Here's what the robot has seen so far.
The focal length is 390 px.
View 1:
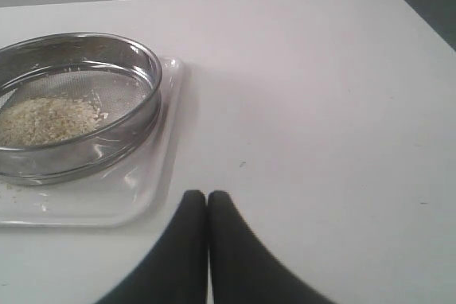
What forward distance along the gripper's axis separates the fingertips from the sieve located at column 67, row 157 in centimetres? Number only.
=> 19.5
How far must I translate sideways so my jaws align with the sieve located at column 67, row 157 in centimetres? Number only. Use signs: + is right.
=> -11.0
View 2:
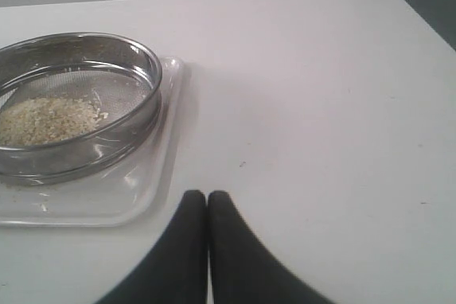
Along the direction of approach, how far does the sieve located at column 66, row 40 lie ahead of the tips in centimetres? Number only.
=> 36.0
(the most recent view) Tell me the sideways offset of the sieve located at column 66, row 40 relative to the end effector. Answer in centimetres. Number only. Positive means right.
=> -15.3
